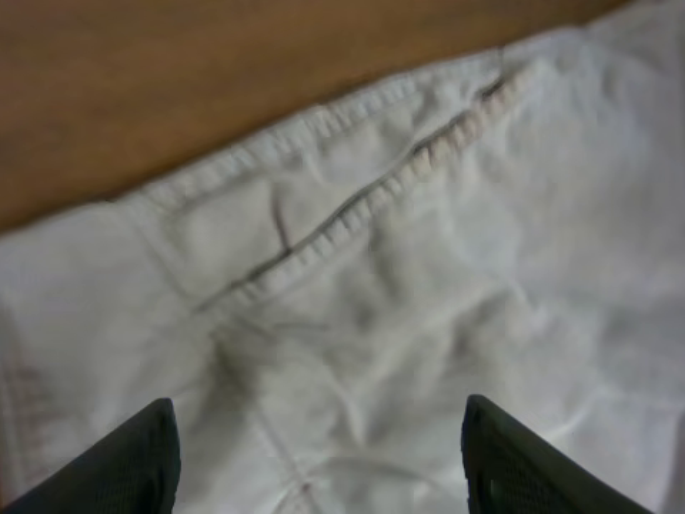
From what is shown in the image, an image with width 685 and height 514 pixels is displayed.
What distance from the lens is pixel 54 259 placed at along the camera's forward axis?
14.6 cm

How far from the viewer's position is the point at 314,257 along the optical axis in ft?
0.540

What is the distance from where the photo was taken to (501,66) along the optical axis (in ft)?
0.667

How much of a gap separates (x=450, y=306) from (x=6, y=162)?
16.1 centimetres

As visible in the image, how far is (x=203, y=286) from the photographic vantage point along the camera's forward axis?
154mm

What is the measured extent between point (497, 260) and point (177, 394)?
0.407 feet

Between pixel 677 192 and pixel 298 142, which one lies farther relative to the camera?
pixel 677 192

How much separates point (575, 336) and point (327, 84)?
13.6 cm

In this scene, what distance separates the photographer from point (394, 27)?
196 millimetres

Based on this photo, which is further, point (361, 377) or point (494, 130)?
point (494, 130)

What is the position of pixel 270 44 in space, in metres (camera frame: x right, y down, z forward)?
(-0.029, -0.084, 0.182)

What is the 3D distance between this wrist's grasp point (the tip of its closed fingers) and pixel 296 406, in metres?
0.059

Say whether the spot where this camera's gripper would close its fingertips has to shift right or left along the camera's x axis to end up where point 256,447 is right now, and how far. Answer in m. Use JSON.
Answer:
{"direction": "left", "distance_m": 0.023}

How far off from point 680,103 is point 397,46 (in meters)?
0.137

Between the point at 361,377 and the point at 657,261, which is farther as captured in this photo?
the point at 657,261

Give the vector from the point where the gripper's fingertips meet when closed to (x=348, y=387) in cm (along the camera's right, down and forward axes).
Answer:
(0.7, 1.0, 6.1)

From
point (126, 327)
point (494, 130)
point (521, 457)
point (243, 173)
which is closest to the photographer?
point (521, 457)

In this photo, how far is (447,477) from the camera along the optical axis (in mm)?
154

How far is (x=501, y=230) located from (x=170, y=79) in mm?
138

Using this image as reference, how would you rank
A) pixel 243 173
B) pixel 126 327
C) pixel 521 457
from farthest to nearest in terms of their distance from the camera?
pixel 243 173
pixel 126 327
pixel 521 457

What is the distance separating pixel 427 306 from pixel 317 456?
6.4cm

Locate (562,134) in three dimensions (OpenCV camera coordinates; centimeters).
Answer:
(9.4, -5.2, 20.1)

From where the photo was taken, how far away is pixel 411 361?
0.162 metres

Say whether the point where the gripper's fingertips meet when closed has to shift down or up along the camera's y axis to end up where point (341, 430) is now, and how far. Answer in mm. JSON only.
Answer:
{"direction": "down", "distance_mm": 23}

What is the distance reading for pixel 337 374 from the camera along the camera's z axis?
0.156 metres

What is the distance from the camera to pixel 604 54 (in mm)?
218

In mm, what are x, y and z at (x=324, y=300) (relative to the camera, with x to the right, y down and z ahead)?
(-6, 15, 162)
